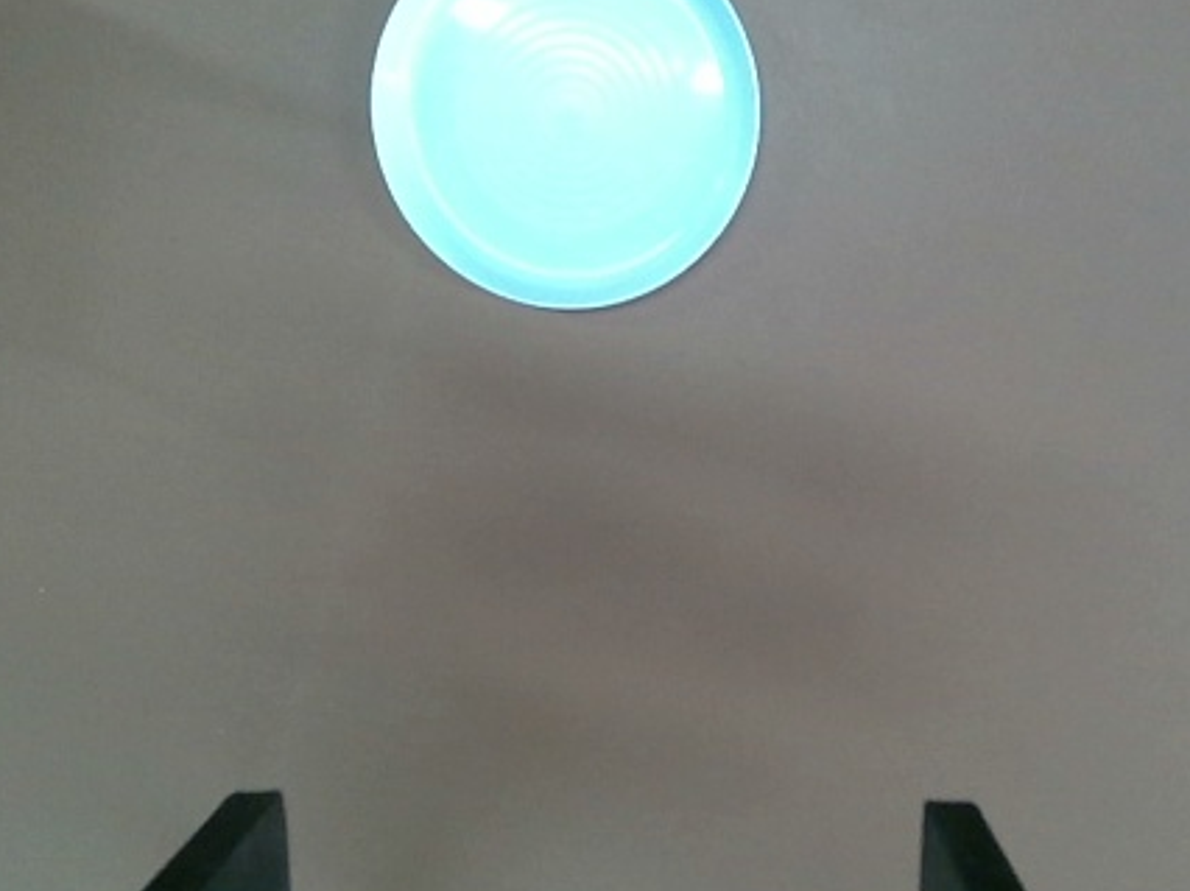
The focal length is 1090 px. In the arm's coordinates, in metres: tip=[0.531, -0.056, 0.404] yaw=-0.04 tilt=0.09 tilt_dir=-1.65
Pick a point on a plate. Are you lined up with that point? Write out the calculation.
Plate: at (562, 101)
Spot straight below the gripper: (659, 385)
Error right in the image ≈ -0.045 m
Error up in the image ≈ 0.141 m
Image right, in the arm's axes = (cos(yaw), sin(yaw)) = (cos(-0.04), sin(-0.04)) = (0.999, -0.040)
Image up, in the arm's axes = (-sin(yaw), cos(yaw)) = (0.040, 0.999)
Move = error right · image right + error up · image up = -0.045 · (0.999, -0.040) + 0.141 · (0.040, 0.999) = (-0.039, 0.143) m
Target = tip + move = (0.531, -0.056) + (-0.039, 0.143) = (0.492, 0.087) m
Distance to move = √((-0.039)² + 0.143²) = 0.148 m
Lined up (within 0.02 m)? 0.148 ≥ 0.02, so no
